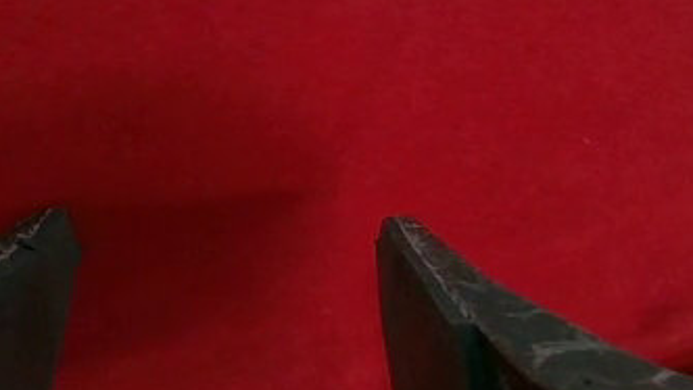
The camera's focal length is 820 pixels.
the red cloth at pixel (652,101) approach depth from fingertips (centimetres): 4.6
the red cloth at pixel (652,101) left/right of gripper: right
